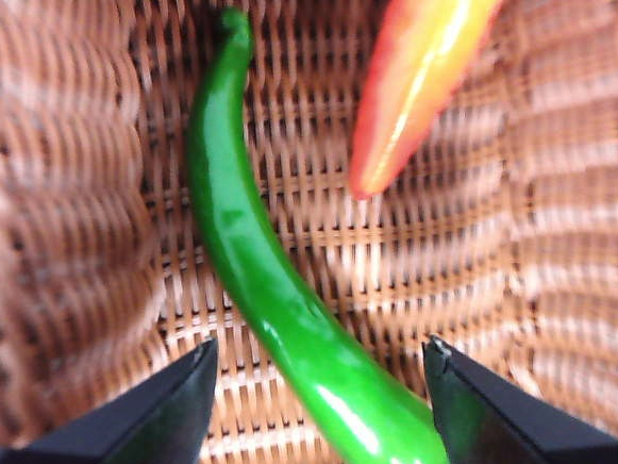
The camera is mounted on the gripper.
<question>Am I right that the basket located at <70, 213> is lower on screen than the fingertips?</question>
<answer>Nope</answer>
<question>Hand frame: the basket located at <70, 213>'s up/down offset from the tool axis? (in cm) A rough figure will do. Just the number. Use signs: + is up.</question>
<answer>4</answer>
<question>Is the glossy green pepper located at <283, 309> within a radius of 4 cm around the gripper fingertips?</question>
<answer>Yep</answer>
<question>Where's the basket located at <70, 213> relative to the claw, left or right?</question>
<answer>left</answer>
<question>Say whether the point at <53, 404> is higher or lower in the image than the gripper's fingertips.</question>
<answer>Lower</answer>
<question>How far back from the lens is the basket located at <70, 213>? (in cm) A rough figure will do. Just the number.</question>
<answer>13</answer>
